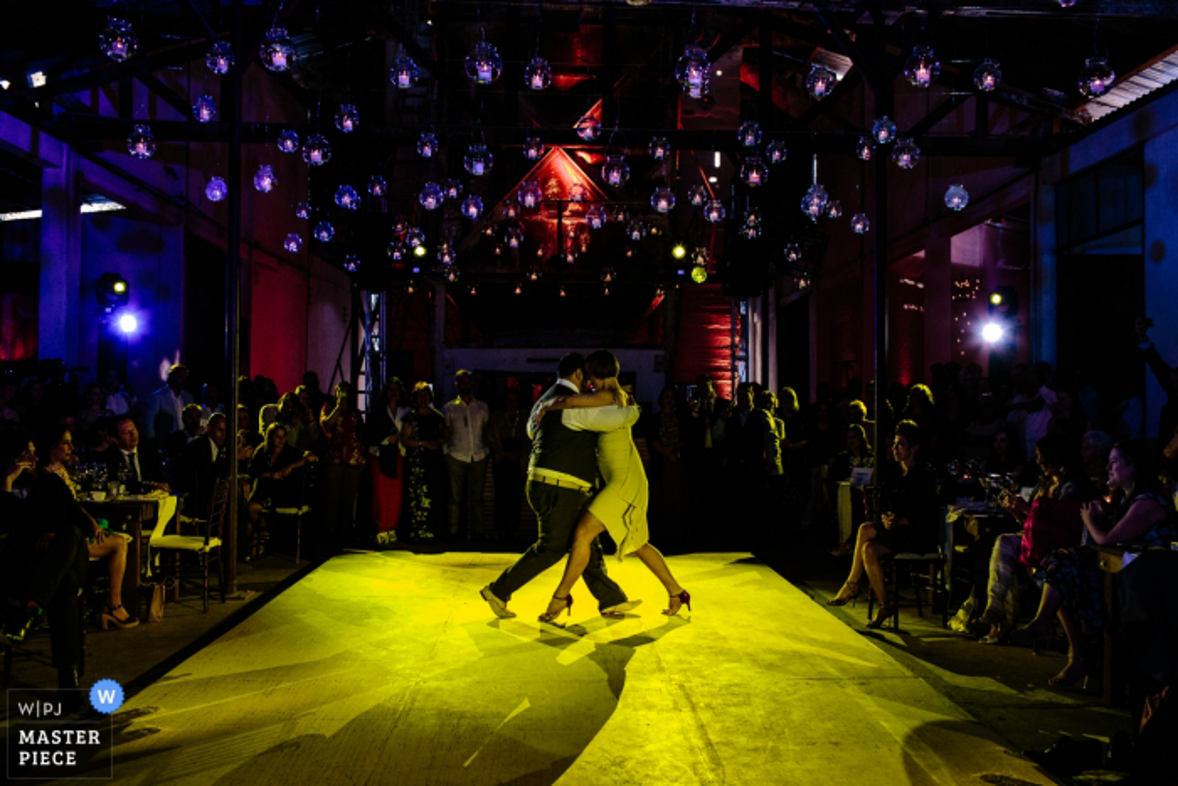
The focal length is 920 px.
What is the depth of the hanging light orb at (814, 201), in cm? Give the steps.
Opposite edges: (823, 186), (806, 215)
Actual size ≈ 28.7 cm
Size in pixels = √((823 - 806)² + (215 - 186)²) = 34 px
Depth = focal length · actual size / size in pixels = 920 · 28.7 / 34 = 776.6 cm
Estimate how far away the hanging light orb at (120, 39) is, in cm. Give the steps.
Opposite edges: (118, 17), (118, 61)
Actual size ≈ 27.4 cm
Size in pixels = 61 - 17 = 44 px
Depth = focal length · actual size / size in pixels = 920 · 27.4 / 44 = 572.9 cm
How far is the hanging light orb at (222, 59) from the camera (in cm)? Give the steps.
Opposite edges: (220, 40), (220, 74)
Actual size ≈ 22.2 cm
Size in pixels = 74 - 40 = 34 px
Depth = focal length · actual size / size in pixels = 920 · 22.2 / 34 = 600.7 cm
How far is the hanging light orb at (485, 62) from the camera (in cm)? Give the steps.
Opposite edges: (495, 47), (470, 78)
Actual size ≈ 25.8 cm
Size in pixels = √((495 - 470)² + (78 - 47)²) = 40 px
Depth = focal length · actual size / size in pixels = 920 · 25.8 / 40 = 593.4 cm
